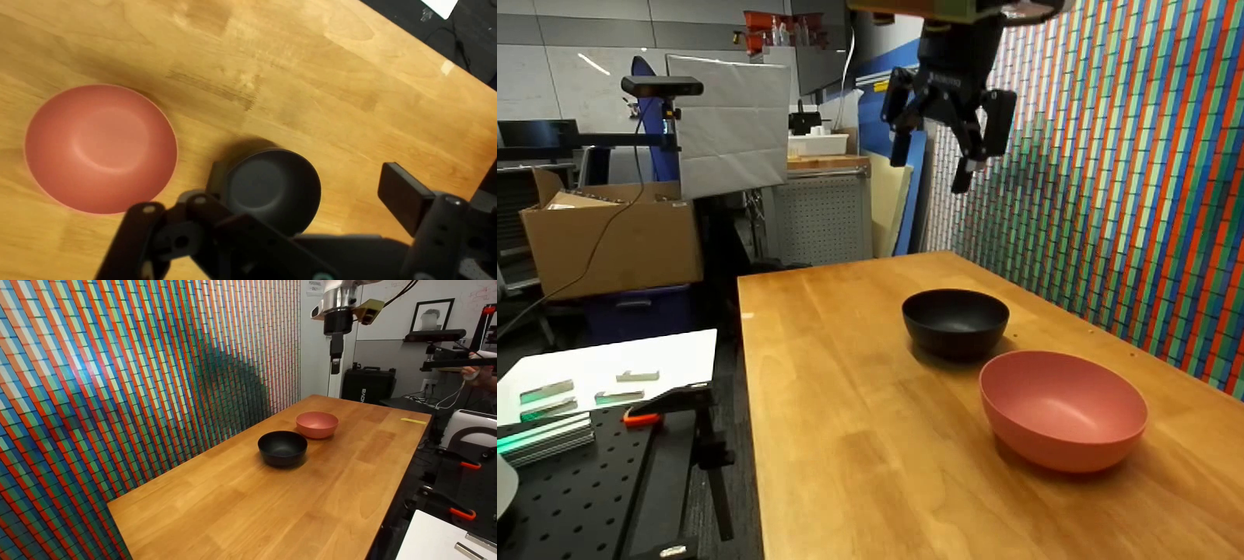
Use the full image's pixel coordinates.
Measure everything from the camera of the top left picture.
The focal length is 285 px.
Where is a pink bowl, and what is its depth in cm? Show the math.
Pixel: (102, 148)
Edge pixels: (101, 84), (101, 213)
Size in pixels = 213 - 84 = 129 px
Real size ~ 16.6 cm
Distance from the camera = focal length * real size / size in pixels = 285 * 16.6 / 129 = 36.7 cm
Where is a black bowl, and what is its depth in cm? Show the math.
Pixel: (267, 183)
Edge pixels: (231, 168), (318, 207)
Size in pixels = sqrt((318 - 231)**2 + (207 - 168)**2) = 95 px
Real size ~ 15.4 cm
Distance from the camera = focal length * real size / size in pixels = 285 * 15.4 / 95 = 46.2 cm
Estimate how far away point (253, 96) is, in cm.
44.2
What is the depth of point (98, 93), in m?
0.351
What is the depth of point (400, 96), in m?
0.513
